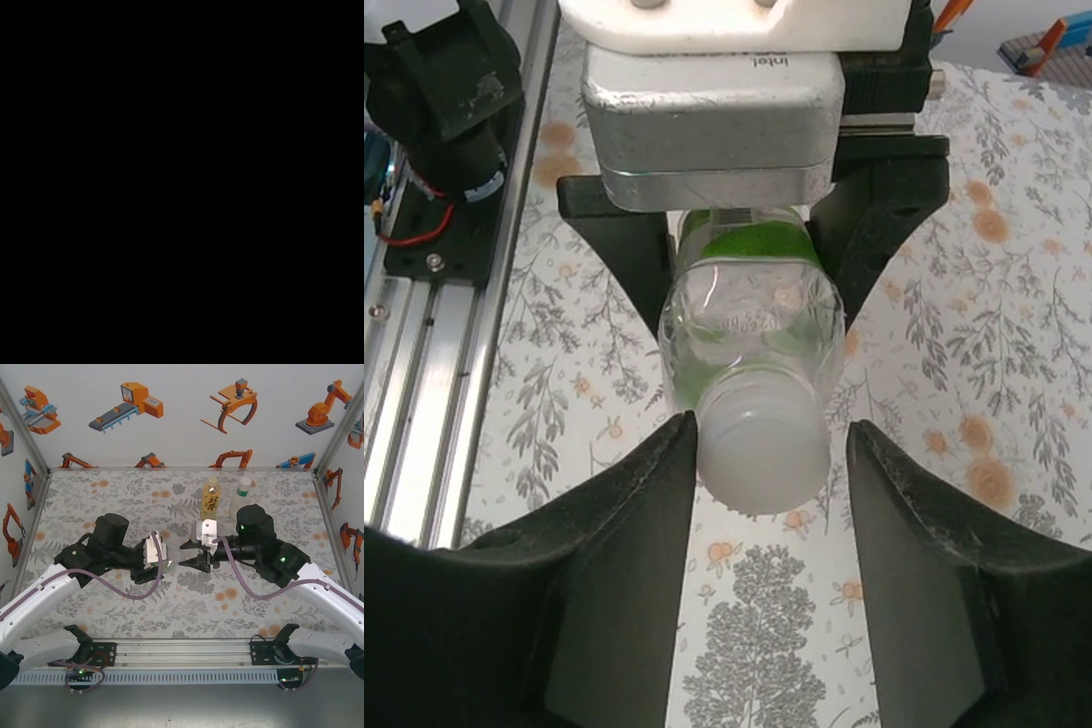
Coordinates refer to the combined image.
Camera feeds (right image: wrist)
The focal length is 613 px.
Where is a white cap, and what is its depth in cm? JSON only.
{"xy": [762, 453], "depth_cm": 14.5}
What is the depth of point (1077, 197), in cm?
65.1
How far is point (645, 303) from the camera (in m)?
0.214
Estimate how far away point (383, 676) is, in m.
0.037
